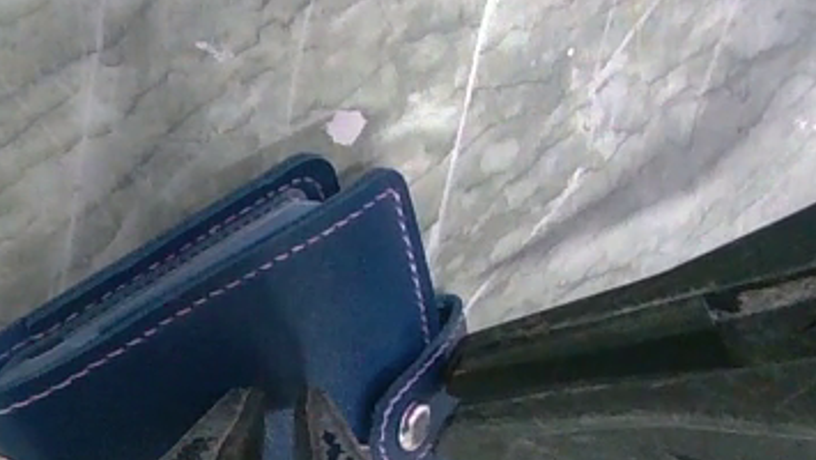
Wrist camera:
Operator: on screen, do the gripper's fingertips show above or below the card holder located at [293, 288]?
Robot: Below.
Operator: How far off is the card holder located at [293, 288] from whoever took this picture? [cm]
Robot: Approximately 14.5cm.
